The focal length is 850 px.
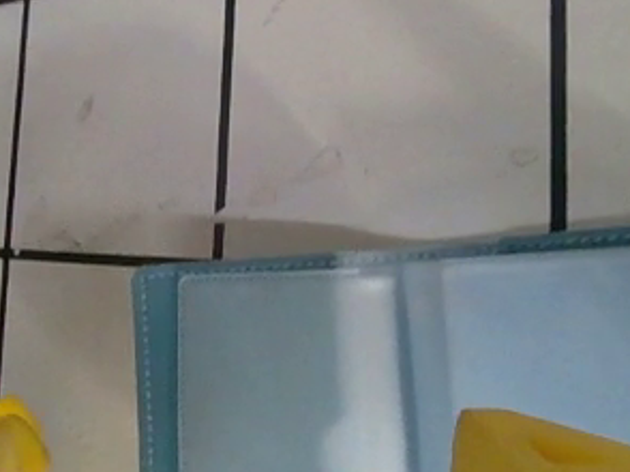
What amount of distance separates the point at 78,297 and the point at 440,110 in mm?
141

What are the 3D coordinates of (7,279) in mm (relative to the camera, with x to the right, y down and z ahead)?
(-115, 17, 308)

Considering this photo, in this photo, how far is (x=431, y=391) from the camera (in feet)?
0.686

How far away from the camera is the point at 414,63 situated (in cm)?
22.5

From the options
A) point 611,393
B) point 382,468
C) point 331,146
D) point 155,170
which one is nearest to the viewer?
point 611,393

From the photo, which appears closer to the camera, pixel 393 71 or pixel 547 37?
pixel 547 37

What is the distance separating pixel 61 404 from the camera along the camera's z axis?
0.288 meters

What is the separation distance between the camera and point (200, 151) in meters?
0.262

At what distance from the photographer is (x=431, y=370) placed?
210mm

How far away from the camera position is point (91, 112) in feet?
0.945

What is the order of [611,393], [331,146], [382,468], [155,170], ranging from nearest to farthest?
[611,393], [382,468], [331,146], [155,170]

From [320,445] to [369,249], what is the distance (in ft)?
0.168

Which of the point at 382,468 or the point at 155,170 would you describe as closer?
the point at 382,468

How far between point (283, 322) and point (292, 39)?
0.082 metres

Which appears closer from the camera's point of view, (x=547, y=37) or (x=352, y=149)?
(x=547, y=37)

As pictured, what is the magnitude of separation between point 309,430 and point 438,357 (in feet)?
0.131

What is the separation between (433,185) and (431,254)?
0.018 metres

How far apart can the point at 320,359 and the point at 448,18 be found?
0.094 meters

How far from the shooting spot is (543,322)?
197 mm

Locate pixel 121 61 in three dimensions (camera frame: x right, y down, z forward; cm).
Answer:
(-6.6, -6.0, 28.2)

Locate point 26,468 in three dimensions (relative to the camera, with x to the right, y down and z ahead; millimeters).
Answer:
(-68, 55, 199)

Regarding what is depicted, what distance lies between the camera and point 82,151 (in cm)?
29.0

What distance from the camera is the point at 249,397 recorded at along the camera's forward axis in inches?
9.04
